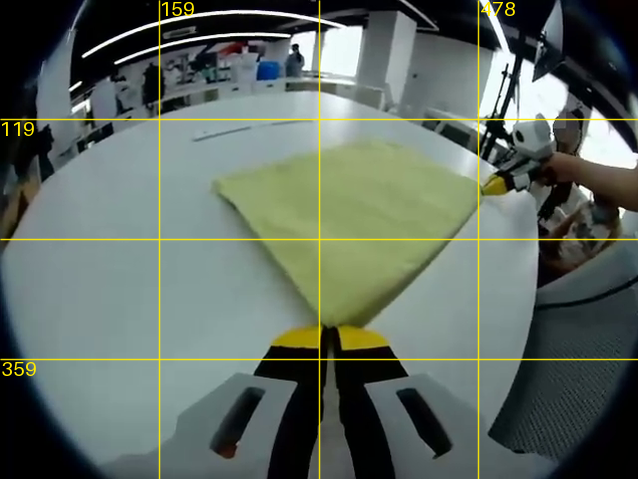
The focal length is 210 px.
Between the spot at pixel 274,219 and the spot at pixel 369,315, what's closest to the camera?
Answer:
The spot at pixel 369,315
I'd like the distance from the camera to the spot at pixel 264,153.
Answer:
Roughly 30.1 centimeters
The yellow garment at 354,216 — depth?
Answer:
Roughly 19.5 centimeters
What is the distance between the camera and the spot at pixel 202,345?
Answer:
Roughly 10.6 centimeters
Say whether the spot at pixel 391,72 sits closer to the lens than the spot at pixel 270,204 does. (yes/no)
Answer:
No
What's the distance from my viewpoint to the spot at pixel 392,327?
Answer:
Roughly 12.8 centimeters
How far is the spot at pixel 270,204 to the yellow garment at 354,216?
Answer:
Roughly 8.0 centimeters
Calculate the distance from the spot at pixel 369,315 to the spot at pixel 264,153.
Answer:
Roughly 27.6 centimeters
